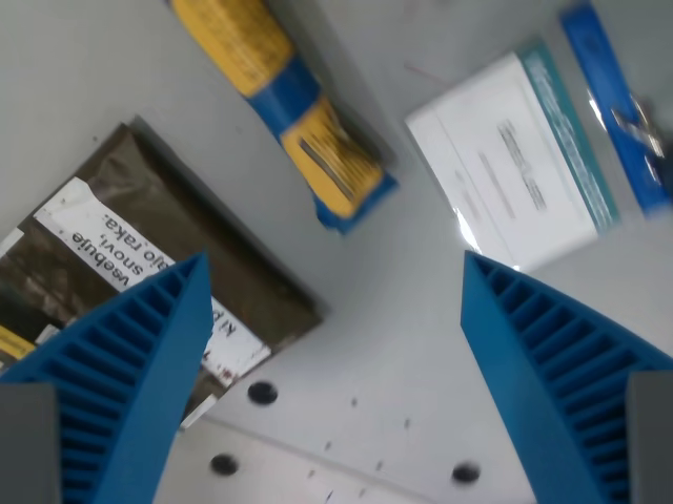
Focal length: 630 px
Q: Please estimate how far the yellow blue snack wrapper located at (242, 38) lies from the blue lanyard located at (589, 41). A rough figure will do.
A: 159 mm.
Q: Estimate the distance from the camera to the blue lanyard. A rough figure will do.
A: 297 mm.
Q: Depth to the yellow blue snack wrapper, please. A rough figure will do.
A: 265 mm.
